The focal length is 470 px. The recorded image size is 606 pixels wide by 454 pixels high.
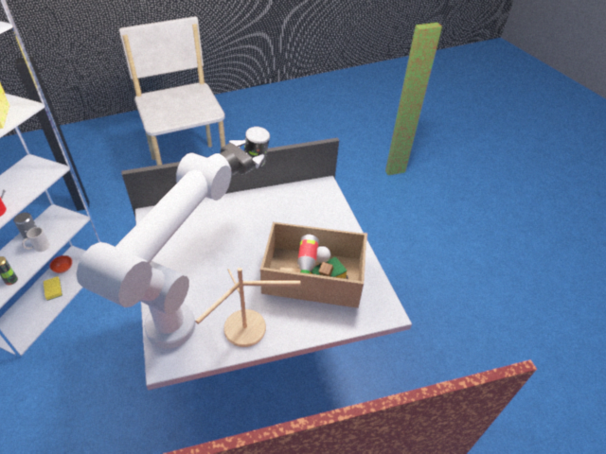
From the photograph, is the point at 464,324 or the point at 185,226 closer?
the point at 185,226

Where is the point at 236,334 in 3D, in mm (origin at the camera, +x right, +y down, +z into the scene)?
(-190, 306, 1317)

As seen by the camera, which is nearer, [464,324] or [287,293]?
[287,293]

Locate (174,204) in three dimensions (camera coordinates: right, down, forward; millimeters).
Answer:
(-326, -57, 1166)

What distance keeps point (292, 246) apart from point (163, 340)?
1.688 ft

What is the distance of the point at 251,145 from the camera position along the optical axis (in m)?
1.419

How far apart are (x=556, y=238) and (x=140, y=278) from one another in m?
2.380

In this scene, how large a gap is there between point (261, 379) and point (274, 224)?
2.713ft

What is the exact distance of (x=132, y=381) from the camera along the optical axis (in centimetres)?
193.8

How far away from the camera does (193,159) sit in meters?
1.315

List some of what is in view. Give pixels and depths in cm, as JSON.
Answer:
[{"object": "bottle", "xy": [308, 253], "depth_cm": 140.8}, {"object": "can", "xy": [257, 143], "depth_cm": 140.9}]

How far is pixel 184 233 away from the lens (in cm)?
160.2

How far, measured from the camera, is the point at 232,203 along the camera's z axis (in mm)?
1716

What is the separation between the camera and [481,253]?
99.86 inches

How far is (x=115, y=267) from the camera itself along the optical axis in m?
0.954

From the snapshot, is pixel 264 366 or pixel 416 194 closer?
pixel 264 366

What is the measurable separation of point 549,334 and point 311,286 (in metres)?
1.413

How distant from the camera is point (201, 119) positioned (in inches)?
99.27
